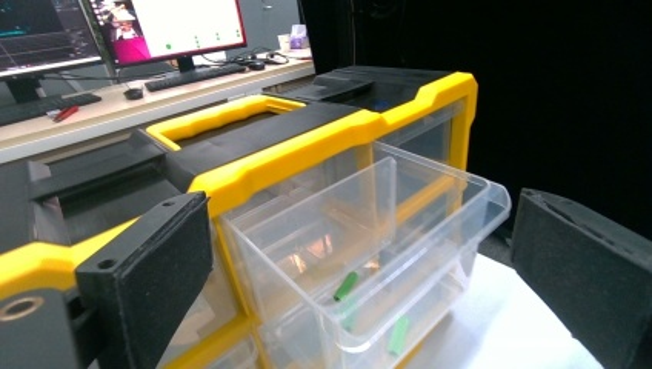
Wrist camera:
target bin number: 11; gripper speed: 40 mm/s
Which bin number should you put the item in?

The item should go in bin number 11.

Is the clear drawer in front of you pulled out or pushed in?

The clear drawer is pulled out.

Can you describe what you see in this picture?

Between two black gripper fingers, a black and yellow storage case has a clear drawer with a little green piece in it, with a desk holding monitors and keyboards behind.

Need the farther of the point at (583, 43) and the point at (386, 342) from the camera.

the point at (583, 43)

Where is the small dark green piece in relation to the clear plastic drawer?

The small green piece is inside the clear plastic drawer.

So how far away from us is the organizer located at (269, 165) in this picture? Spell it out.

one hundred eighty-four millimetres

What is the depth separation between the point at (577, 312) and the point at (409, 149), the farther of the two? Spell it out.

two hundred thirteen millimetres

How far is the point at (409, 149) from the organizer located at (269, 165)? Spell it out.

one hundred forty-nine millimetres

